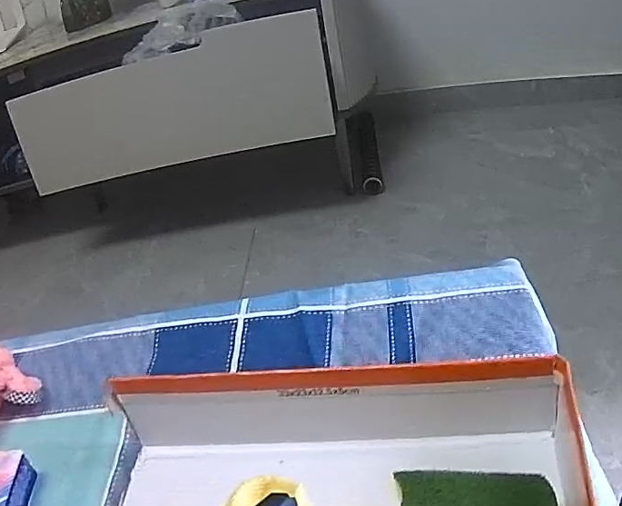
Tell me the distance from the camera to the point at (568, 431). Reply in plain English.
The distance between the lens and the point at (568, 431) is 10.2 in.
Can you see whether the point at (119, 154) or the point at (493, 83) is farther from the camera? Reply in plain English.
Between the point at (119, 154) and the point at (493, 83), the greater distance from the camera belongs to the point at (493, 83).
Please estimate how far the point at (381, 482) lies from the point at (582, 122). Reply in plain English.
The distance from the point at (381, 482) to the point at (582, 122) is 54.4 in.
